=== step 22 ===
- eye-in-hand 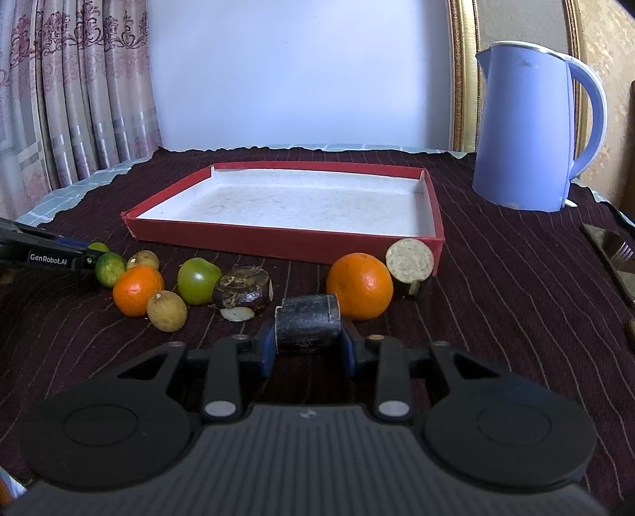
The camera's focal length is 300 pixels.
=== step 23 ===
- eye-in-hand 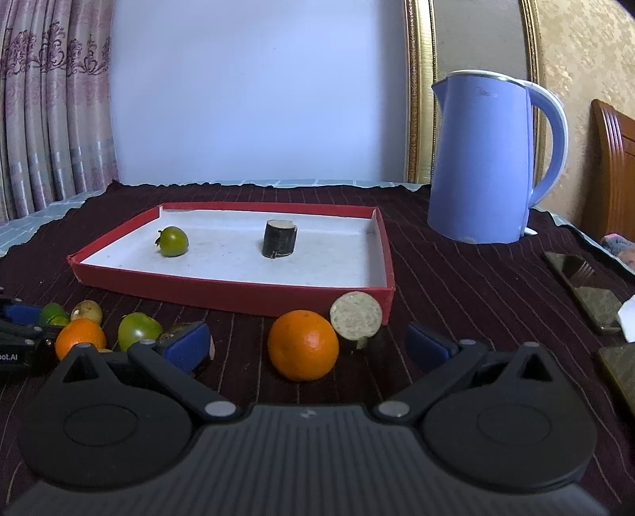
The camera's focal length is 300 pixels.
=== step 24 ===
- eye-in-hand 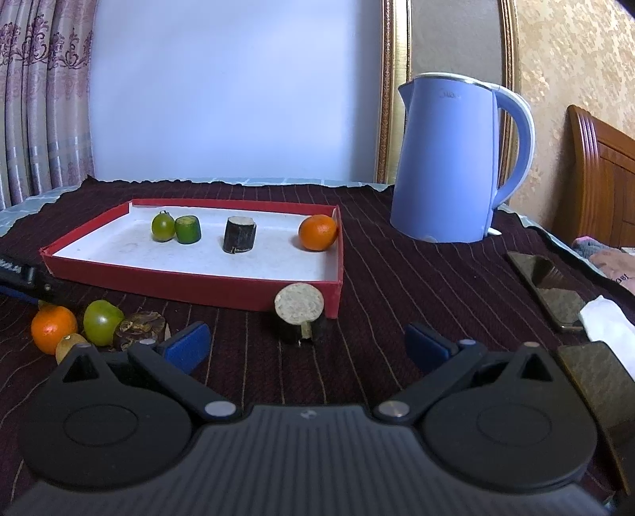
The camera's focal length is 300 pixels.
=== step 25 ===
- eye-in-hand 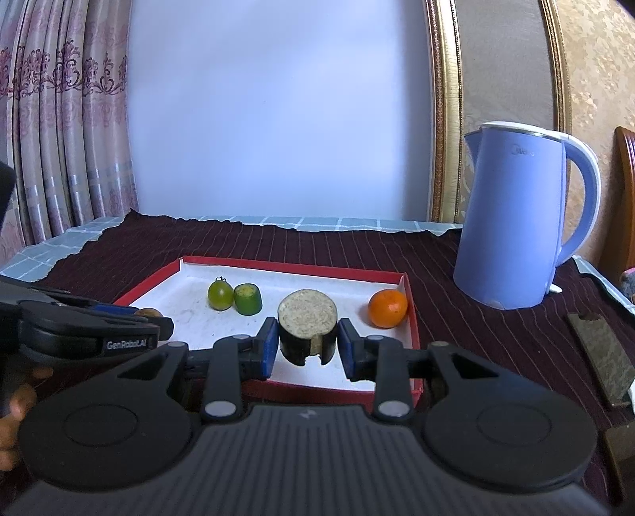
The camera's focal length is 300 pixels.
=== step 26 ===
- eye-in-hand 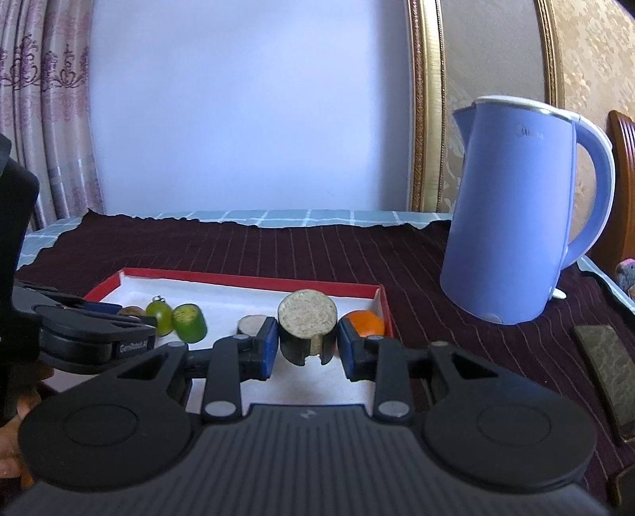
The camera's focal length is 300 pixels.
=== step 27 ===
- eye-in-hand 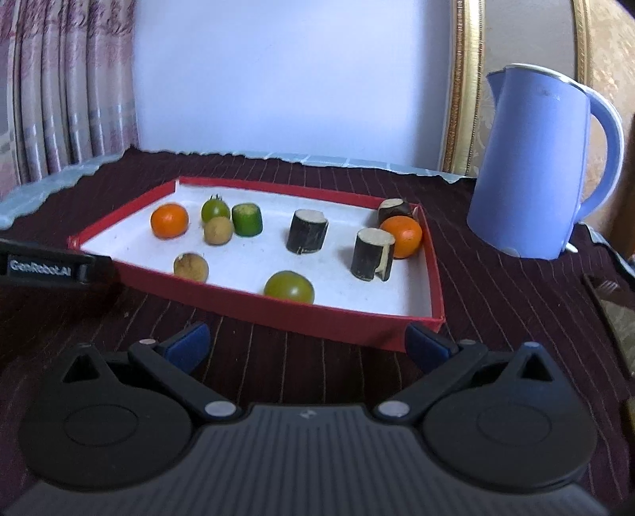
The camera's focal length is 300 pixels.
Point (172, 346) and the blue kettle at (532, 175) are 36 cm apart.
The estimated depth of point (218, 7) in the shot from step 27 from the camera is 72 cm.
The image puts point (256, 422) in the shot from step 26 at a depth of 5 cm.
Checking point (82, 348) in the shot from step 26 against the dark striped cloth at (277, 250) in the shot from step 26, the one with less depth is point (82, 348) in the shot from step 26.
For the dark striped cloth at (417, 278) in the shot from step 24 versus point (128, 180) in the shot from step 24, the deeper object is point (128, 180) in the shot from step 24.
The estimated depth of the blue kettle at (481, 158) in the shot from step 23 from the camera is 31 cm.
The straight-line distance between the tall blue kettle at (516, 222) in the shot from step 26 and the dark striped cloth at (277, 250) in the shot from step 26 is 32 cm.
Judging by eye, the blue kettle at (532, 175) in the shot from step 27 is 25 cm from the camera.
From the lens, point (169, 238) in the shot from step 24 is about 34 cm away.
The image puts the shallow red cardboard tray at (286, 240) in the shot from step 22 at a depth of 23 cm.
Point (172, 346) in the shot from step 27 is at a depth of 9 cm.
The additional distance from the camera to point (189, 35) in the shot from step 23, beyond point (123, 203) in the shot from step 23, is 23 cm.
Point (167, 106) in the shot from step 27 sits 97 cm from the camera.
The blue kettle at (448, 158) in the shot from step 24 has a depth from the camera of 33 cm.
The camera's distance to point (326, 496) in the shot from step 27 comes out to 3 cm.
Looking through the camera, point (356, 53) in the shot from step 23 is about 73 cm away.
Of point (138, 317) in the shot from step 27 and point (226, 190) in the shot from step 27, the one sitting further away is point (226, 190) in the shot from step 27.
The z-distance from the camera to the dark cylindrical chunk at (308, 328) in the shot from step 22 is 13 cm.
